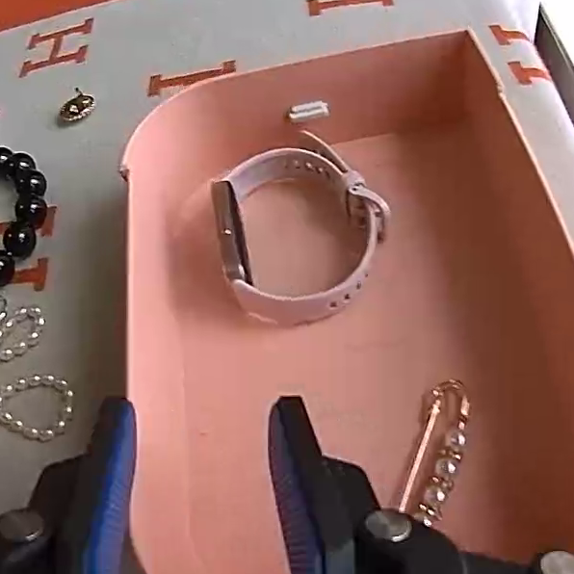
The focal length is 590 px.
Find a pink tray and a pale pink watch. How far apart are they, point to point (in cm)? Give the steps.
Pink tray: pixel (474, 294), depth ≈ 18.7 cm
Pale pink watch: pixel (319, 164), depth ≈ 21.5 cm
Offset in the image plane ≈ 6.9 cm
Depth offset = 21.5 - 18.7 = 2.8 cm
Distance = sqrt(offset in the image plane^2 + depth offset^2) = sqrt(6.9^2 + 2.8^2) = 7.4 cm
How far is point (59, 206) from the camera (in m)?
0.27
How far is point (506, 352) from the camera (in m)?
0.17
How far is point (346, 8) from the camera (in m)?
0.28
